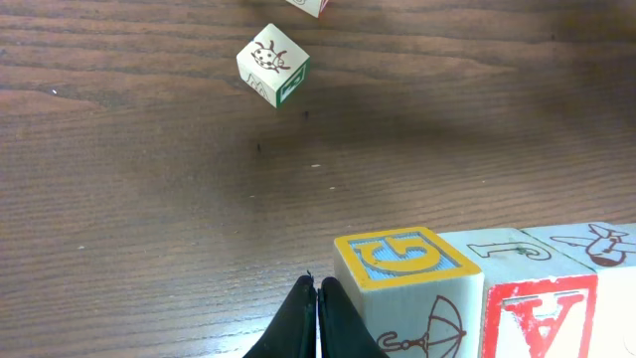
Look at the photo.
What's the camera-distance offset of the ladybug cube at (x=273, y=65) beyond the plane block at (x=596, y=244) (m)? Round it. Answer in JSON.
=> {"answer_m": 0.08}
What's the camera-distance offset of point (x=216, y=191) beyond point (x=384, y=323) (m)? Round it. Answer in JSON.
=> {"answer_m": 0.12}
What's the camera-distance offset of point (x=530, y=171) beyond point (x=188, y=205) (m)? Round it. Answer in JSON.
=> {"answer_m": 0.04}
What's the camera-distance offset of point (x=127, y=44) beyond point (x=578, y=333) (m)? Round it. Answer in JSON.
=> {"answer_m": 0.11}
